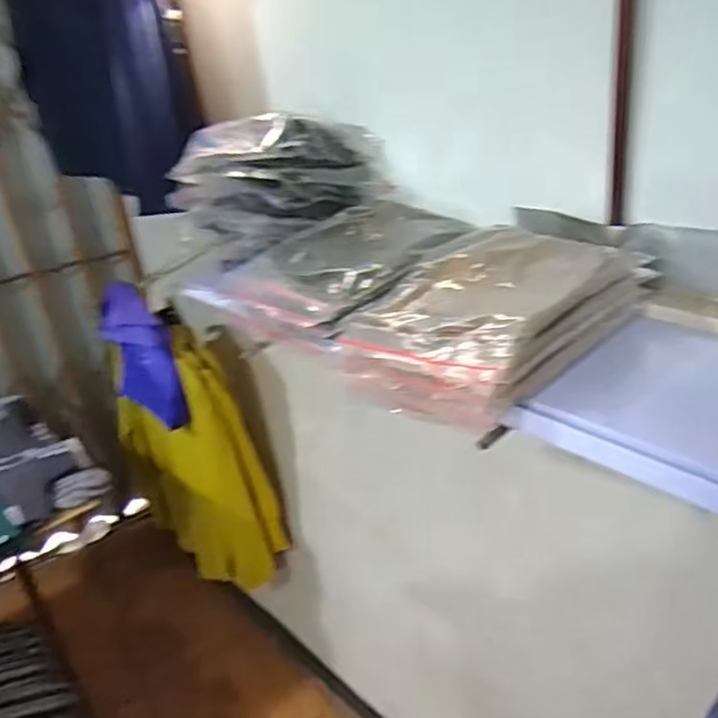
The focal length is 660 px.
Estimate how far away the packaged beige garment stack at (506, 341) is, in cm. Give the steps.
Edge pixels: (382, 403), (582, 242)
Physical span ≈ 36.5 cm
Apparent span = √((582 - 382)² + (403 - 242)²) = 257 px
Distance = focal length × physical span / apparent span = 660 × 36.5 / 257 = 93.7 cm
